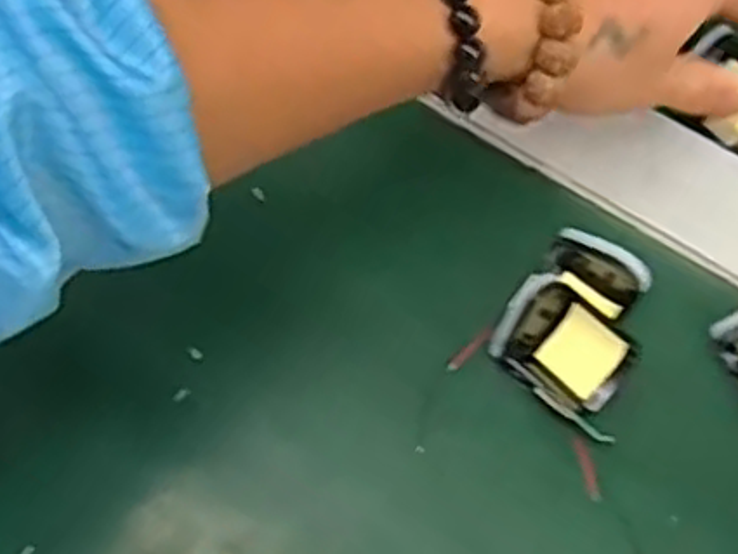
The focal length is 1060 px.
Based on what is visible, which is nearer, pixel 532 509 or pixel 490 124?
pixel 532 509

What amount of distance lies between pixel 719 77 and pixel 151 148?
0.733 feet

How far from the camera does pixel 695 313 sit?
1.255 ft

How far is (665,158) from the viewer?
0.409m

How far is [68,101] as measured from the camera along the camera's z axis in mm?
263

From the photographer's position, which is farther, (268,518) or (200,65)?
(268,518)

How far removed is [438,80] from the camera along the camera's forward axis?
1.062 feet

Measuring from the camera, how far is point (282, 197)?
40.4cm

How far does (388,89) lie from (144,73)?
0.081m

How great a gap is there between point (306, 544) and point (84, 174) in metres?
0.157

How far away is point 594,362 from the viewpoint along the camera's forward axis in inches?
14.51

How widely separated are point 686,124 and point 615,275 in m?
0.078

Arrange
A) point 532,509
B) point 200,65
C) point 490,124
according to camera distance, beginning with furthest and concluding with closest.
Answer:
point 490,124 > point 532,509 > point 200,65

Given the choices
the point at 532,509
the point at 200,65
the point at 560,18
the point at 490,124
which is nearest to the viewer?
the point at 200,65

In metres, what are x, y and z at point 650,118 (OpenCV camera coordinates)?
(0.113, -0.063, 0.418)

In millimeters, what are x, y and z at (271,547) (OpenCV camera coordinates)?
(-32, 91, 360)

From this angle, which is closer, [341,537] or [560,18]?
[560,18]

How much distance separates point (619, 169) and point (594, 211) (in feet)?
0.069

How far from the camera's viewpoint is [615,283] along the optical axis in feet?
1.254

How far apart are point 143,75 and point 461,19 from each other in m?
0.097

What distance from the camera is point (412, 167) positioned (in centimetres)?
41.0

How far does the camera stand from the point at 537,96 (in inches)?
13.22

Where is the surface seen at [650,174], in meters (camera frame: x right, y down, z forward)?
(0.110, -0.040, 0.408)
